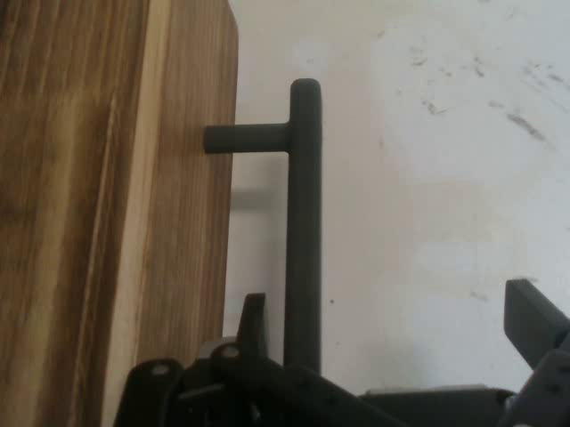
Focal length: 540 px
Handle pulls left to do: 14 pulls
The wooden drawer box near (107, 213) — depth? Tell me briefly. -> Roughly 184 millimetres.
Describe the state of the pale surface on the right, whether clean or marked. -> marked with dark scuffs
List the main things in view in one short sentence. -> A brown wooden piece with a dark bar handle, a pale scuffed surface and parts of a black gripper are in view.
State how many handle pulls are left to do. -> 14 pulls
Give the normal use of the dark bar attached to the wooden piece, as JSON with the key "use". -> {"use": "gripping to pull something open or push it shut"}
